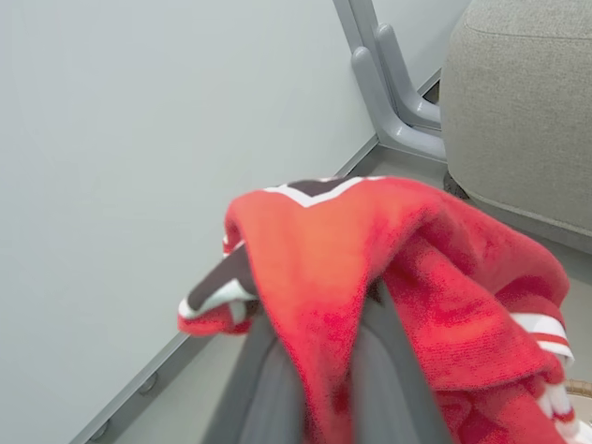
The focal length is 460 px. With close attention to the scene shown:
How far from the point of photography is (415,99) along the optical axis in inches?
33.00

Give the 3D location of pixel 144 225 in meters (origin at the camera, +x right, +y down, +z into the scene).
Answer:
(-0.199, 0.004, 0.614)

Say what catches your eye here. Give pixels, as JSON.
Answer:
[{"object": "red garment", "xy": [360, 262]}]

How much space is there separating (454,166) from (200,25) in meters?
0.37

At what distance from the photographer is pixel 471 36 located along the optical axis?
493mm

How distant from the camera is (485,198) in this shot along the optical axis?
58.1 cm

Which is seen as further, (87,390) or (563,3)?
(87,390)

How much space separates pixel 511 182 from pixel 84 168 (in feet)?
1.65

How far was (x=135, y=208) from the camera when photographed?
600 millimetres

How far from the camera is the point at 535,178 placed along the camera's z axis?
501 mm

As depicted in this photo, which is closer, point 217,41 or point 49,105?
point 49,105

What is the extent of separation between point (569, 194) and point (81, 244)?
57.0cm

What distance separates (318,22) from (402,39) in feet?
0.67

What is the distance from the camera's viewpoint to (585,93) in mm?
406

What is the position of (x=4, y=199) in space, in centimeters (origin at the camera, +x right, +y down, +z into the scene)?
(-31.7, -2.5, 50.5)

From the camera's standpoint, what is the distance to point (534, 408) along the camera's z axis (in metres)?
0.11

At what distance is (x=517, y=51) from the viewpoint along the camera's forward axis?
1.467 ft

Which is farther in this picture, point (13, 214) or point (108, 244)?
point (108, 244)
